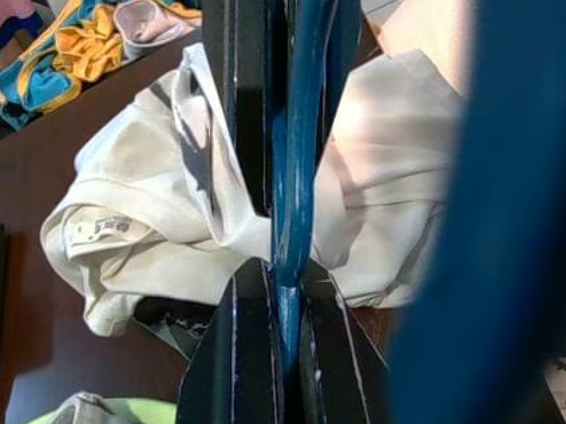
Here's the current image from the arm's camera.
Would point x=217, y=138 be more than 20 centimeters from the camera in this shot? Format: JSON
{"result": true}
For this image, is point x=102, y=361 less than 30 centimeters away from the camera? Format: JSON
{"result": false}
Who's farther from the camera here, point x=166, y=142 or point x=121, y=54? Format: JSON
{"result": "point x=121, y=54"}
